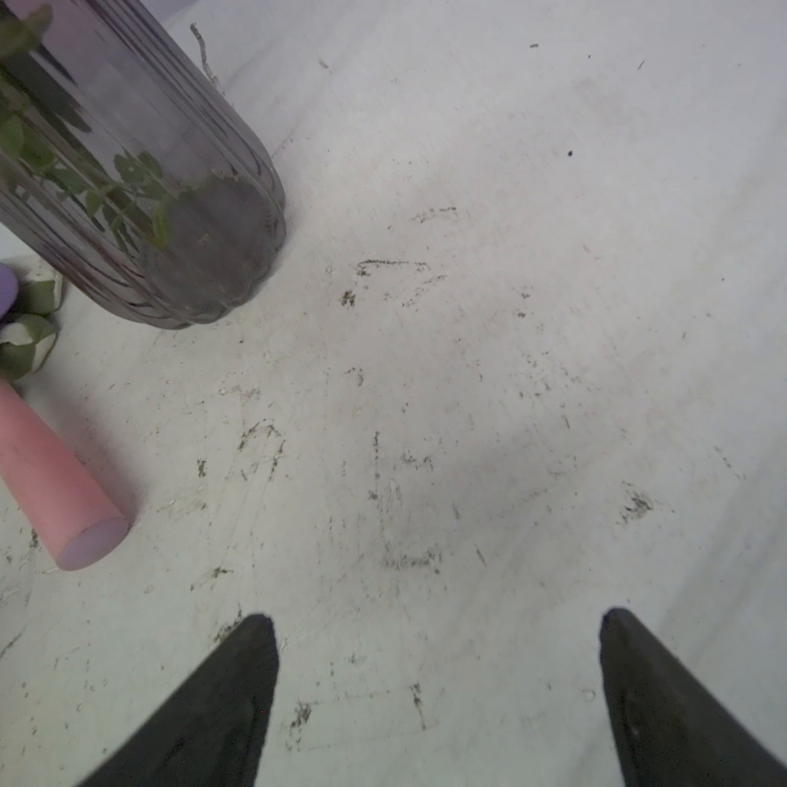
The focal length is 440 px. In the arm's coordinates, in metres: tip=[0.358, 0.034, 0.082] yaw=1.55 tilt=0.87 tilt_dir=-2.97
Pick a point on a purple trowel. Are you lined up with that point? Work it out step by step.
Purple trowel: at (79, 523)
Spot straight below the gripper: (471, 608)
Gap right in the image ≈ -0.148 m
Gap up in the image ≈ 0.028 m
Image right, in the arm's axes = (cos(yaw), sin(yaw)) = (cos(1.55), sin(1.55)) = (0.021, 1.000)
Image up, in the arm's axes = (-sin(yaw), cos(yaw)) = (-1.000, 0.021)
Move = gap right * image right + gap up * image up = -0.148 * (0.021, 1.000) + 0.028 * (-1.000, 0.021) = (-0.031, -0.147) m
Target = tip + move = (0.358, 0.034) + (-0.031, -0.147) = (0.327, -0.113) m
Length of the move = sqrt((-0.031)^2 + (-0.147)^2) = 0.150 m
Lined up (within 0.02 m)? 0.150 >= 0.02, so no
